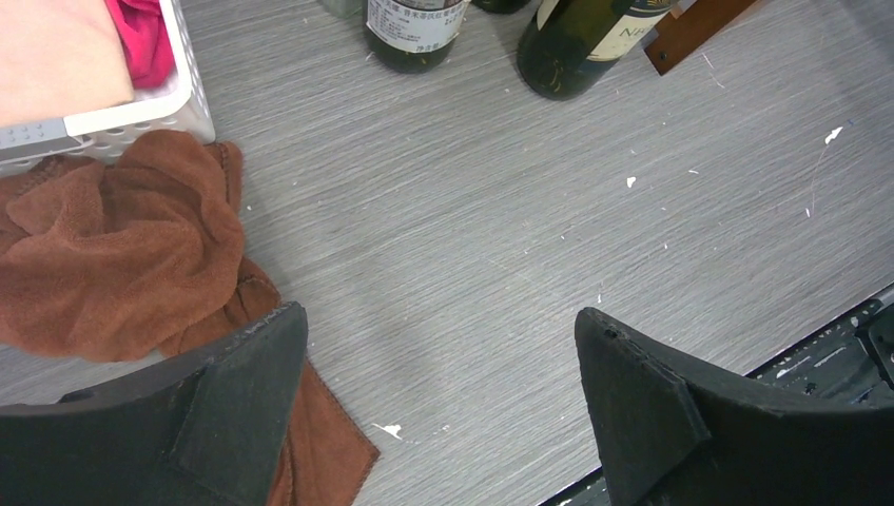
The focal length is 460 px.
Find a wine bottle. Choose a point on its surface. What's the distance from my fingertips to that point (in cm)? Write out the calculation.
Where the fingertips would meet: pixel (439, 310), depth ≈ 14.9 cm
Wine bottle: pixel (411, 26), depth ≈ 30.1 cm
Ahead = object depth - fingertip depth = 30.1 - 14.9 = 15.2 cm
Right of the fingertips ≈ -2.1 cm
Down from the fingertips ≈ -17.0 cm
Distance = √(ahead² + right² + down²) = √(15.2² + (-2.1)² + (-17.0)²) = 22.9 cm
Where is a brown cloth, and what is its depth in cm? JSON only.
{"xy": [132, 279], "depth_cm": 24.5}
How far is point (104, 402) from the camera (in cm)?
6.8
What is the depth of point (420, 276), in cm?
34.3
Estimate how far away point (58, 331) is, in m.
0.247
